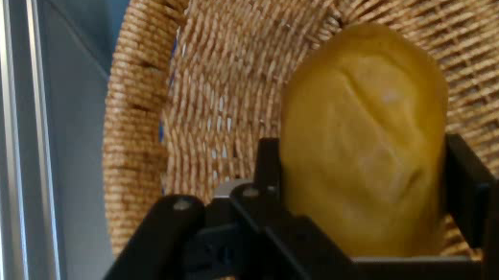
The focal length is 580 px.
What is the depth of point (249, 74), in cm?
23.7
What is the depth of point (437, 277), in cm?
10.8
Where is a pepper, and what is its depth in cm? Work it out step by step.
Pixel: (364, 103)
Edges: (281, 137), (444, 142)
Apparent size = √((444 − 281)² + (142 − 137)²) = 163 px
True size ≈ 4.5 cm
Depth = focal length × true size / apparent size = 580 × 4.5 / 163 = 16.0 cm
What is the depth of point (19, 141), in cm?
34.8
